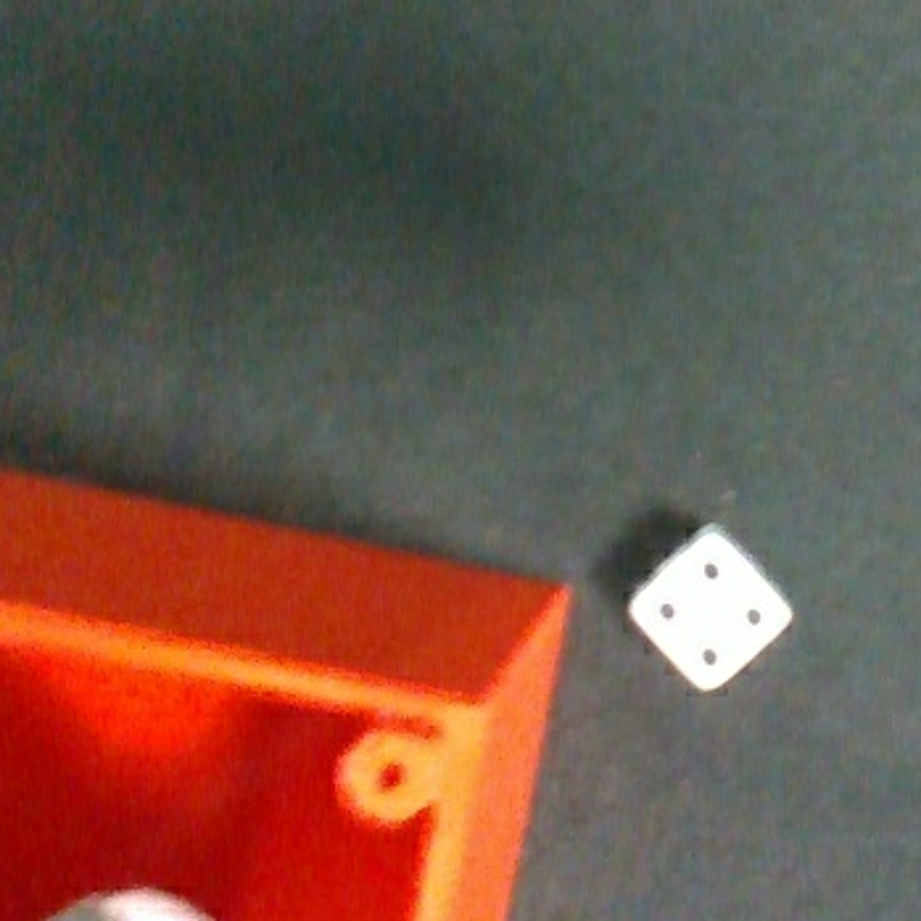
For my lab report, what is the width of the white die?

1.8 centimeters

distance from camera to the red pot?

23.3 centimeters

